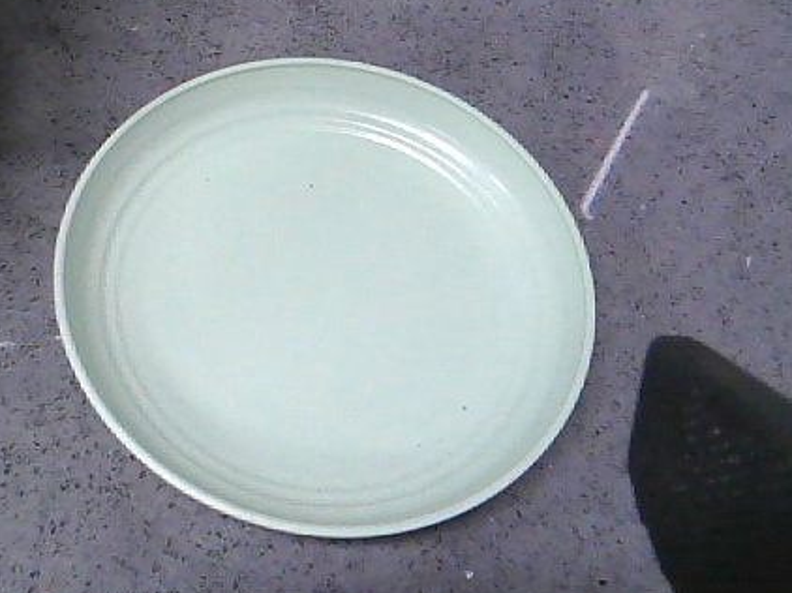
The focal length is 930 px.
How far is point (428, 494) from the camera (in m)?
0.30
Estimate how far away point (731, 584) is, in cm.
9.9
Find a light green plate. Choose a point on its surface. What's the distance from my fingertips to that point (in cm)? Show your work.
Where the fingertips would meet: at (316, 403), depth ≈ 12.0 cm
Light green plate: at (325, 291), depth ≈ 35.9 cm
Forward = object depth - fingertip depth = 35.9 - 12.0 = 23.9 cm
Right of the fingertips ≈ 0.4 cm
Down from the fingertips ≈ 1.6 cm
Distance = √(forward² + right² + down²) = √(23.9² + 0.4² + 1.6²) = 24.0 cm
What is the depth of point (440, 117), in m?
0.40
